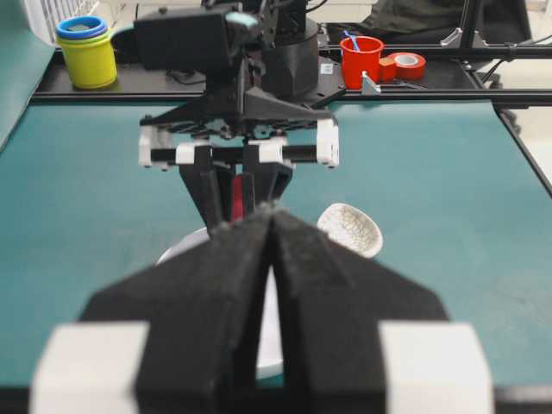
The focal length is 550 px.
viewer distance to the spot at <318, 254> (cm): 8.1
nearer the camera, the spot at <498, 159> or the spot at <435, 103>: spot at <498, 159>
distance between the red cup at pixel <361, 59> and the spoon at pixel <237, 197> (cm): 49.7
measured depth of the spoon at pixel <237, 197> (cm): 37.5
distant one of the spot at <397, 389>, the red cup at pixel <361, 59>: red cup at pixel <361, 59>
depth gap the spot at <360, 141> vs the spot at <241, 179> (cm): 32.9
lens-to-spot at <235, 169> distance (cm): 40.2
